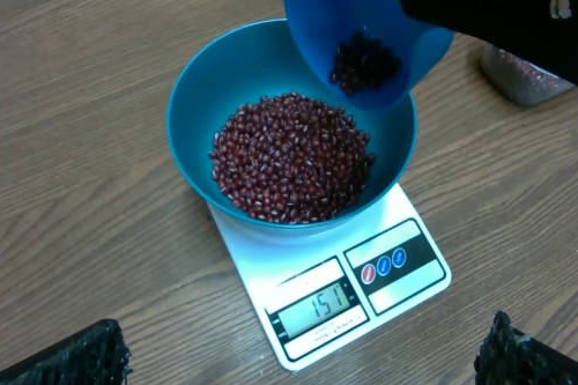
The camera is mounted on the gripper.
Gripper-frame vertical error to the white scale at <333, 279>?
Move 104mm down.

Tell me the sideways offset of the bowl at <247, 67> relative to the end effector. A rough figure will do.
About 49mm to the left, I think.

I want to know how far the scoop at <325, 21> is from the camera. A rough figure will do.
Roughly 212mm from the viewpoint.

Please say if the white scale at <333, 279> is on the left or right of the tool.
Pretty sure it's right.

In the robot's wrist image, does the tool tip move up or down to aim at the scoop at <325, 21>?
Nudge it up.

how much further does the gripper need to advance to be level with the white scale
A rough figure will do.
Still 166mm.

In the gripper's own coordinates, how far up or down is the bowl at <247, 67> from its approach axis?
Move 42mm up.

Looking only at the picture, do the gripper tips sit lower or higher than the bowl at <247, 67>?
The gripper tips are lower in the picture.

